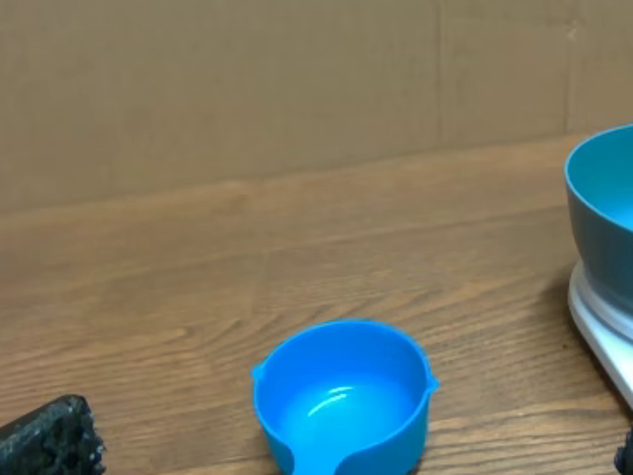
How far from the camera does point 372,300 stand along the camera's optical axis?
0.400m

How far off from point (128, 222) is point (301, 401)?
1.072ft

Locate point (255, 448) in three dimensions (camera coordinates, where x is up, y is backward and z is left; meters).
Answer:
(-0.113, -0.305, 0.032)

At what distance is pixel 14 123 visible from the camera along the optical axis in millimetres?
580

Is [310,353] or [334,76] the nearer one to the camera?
[310,353]

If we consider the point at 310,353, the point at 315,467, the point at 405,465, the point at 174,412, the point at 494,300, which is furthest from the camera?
the point at 494,300

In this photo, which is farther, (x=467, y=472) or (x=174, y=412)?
(x=174, y=412)

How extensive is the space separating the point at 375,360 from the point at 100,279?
0.275 meters

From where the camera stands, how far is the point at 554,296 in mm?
373

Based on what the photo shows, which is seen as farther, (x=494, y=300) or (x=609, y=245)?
(x=494, y=300)

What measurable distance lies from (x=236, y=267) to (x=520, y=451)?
26.8cm

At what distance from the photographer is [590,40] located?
0.567 meters

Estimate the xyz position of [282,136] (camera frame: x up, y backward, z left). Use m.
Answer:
(0.108, -0.603, 0.034)

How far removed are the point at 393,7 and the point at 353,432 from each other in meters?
0.416

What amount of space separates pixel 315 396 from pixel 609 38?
50.3cm

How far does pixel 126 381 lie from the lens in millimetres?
367

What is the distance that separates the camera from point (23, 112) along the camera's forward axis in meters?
0.576

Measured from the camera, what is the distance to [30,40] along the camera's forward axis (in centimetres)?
54.4

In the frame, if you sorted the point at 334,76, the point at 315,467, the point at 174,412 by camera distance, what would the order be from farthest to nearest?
1. the point at 334,76
2. the point at 174,412
3. the point at 315,467

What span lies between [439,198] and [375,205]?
0.198 feet

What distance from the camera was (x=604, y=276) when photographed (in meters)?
0.290

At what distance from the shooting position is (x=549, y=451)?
271mm

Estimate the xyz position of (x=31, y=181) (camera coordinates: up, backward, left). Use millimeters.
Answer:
(59, -612, 295)
